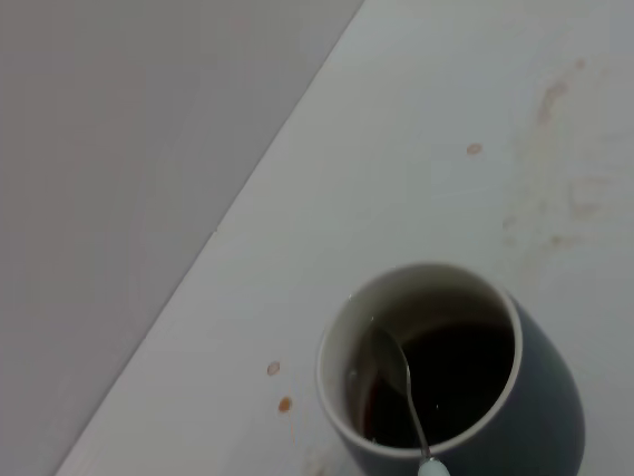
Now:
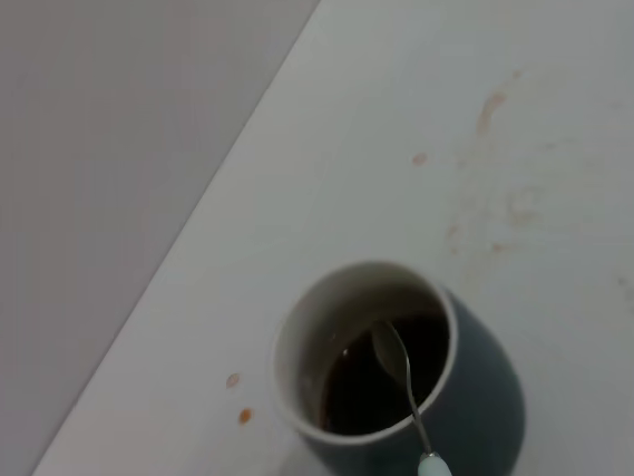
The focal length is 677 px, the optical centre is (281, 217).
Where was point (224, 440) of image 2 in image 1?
[262, 429]
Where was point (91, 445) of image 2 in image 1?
[126, 428]
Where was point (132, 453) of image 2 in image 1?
[167, 438]
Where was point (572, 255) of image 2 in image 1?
out of view
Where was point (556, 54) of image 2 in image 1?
[622, 44]
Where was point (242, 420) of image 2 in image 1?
[281, 410]
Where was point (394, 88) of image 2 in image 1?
[448, 78]
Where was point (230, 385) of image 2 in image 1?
[269, 373]
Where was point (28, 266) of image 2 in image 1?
[71, 245]
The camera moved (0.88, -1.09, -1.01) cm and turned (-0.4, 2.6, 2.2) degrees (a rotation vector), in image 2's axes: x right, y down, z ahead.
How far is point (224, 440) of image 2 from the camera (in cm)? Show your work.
Same point in image 1: (262, 429)
Lens distortion: small
Corrected for the turn = (262, 429) rotated by (0.4, -2.6, -2.2) degrees = (239, 425)
Shift in x = 239 - 224 = 15 px
Pixels from centre = 239 - 281 = -42 px
Depth = (focal length · move right - pixels from centre · move ahead) / shift = (677 · 0.88 - (-42) · (-1.01)) / 15 = (595.76 - 42.42) / 15 = 553.34 / 15 = 36.9 cm
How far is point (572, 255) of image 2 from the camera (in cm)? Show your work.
Same point in image 1: out of view, so can't triangulate
Depth by eye ≈ 33.7 cm
